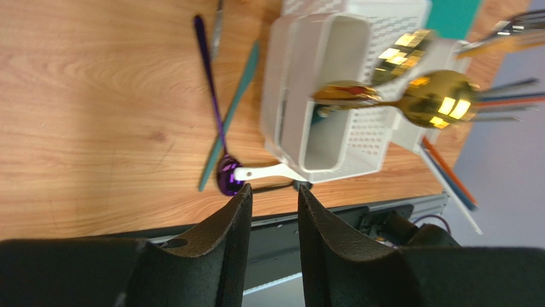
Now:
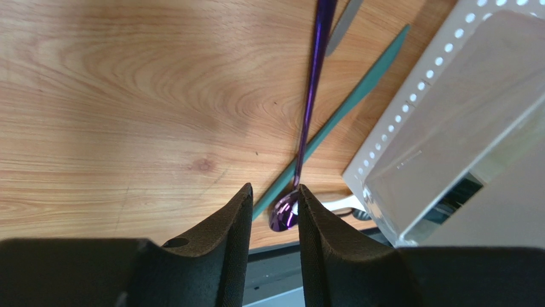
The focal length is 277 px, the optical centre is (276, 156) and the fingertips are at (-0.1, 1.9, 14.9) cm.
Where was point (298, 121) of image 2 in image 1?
[211, 104]
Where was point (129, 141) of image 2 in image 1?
[111, 119]
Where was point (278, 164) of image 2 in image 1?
[209, 137]
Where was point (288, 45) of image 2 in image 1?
[188, 57]
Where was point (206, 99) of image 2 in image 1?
[150, 91]
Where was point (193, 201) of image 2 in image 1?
[157, 166]
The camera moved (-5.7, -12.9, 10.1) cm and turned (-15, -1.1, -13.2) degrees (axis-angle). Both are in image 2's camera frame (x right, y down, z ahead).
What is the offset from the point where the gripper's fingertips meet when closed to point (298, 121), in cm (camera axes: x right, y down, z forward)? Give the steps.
In image 1: (211, 104)
Lens distortion: small
Corrected for the turn = (211, 104) rotated by (15, 1.1, 13.2) degrees = (234, 9)
Shift in y = 9 - 121 = -112 px
Pixels from centre = 9 - 156 = -147 px
Depth = (focal length · move down - pixels from centre · move ahead) / shift = (277 · (-12.9) - (-147) · 10.1) / (-112) = (-3573.3 - (-1484.7)) / (-112) = -2088.6 / (-112) = 18.6 cm
Right of the camera = (x - centre x) · depth / focal length = (298 - 276) · 18.6 / 277 = 1.5 cm
Down from the camera = (y - centre y) · depth / focal length = (121 - 156) · 18.6 / 277 = -2.4 cm
From the fingertips = (right, down, depth) - fingertips = (1.5, -2.4, 18.6) - (-0.1, 1.9, 14.9) = (1.6, -4.3, 3.7) cm
Between the fingers? no
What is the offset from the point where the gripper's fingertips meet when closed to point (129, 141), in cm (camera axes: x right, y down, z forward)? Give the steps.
In image 1: (111, 119)
Lens distortion: small
Corrected for the turn = (111, 119) rotated by (15, 1.1, 13.2) degrees = (126, 2)
Shift in y = 2 - 141 = -139 px
Pixels from centre = 2 - 156 = -154 px
Depth = (focal length · move down - pixels from centre · move ahead) / shift = (277 · (-12.9) - (-154) · 10.1) / (-139) = (-3573.3 - (-1555.4)) / (-139) = -2017.9 / (-139) = 14.5 cm
Right of the camera = (x - centre x) · depth / focal length = (129 - 276) · 14.5 / 277 = -7.7 cm
Down from the camera = (y - centre y) · depth / focal length = (141 - 156) · 14.5 / 277 = -0.8 cm
From the fingertips = (right, down, depth) - fingertips = (-7.7, -0.8, 14.5) - (-0.1, 1.9, 14.9) = (-7.6, -2.7, -0.4) cm
Between the fingers? no
